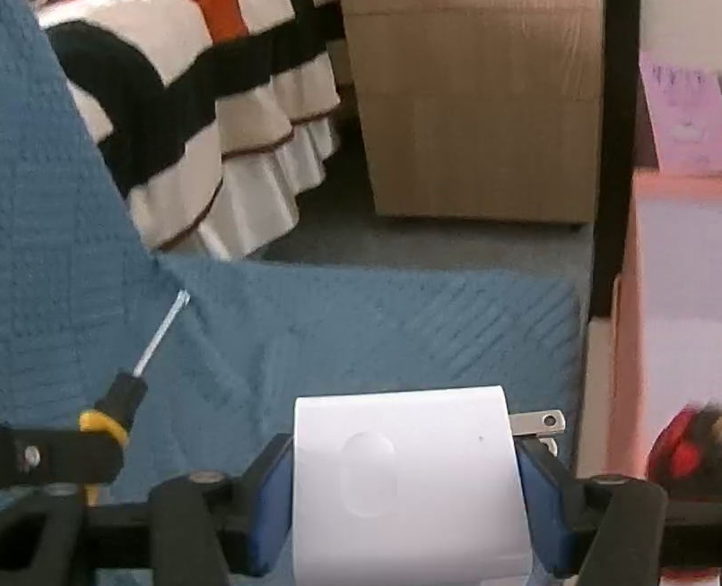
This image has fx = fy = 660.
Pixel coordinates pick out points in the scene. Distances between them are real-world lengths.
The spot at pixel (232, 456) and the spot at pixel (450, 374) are 153 millimeters apart.
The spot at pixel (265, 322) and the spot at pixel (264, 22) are 511 millimeters apart.
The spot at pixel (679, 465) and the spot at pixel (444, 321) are 225 millimeters apart.
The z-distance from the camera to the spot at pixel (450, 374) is 434 millimeters.
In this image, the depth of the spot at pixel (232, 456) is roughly 418 millimeters.
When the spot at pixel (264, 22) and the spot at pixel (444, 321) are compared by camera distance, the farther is the spot at pixel (264, 22).
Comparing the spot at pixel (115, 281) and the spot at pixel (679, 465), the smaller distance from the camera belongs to the spot at pixel (679, 465).
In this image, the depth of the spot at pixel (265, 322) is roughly 504 millimeters.
